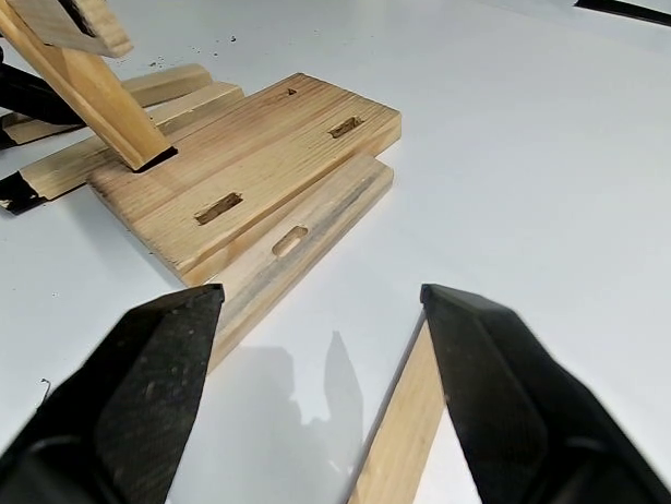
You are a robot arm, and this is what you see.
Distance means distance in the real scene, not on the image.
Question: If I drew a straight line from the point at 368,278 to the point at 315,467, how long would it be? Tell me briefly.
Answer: Best guess: 10.2 cm.

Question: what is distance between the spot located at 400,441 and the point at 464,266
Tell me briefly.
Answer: ~10.9 cm

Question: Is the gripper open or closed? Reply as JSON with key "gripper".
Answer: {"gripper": "open"}

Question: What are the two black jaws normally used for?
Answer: Gripping and holding objects

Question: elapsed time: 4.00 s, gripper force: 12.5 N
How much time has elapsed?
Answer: The elapsed time is 4.00 s.

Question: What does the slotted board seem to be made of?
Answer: Wood

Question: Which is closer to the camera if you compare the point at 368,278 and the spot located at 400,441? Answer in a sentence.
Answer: The spot located at 400,441 is the nearer one.

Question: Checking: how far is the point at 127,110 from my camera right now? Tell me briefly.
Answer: Close to 21.9 cm.

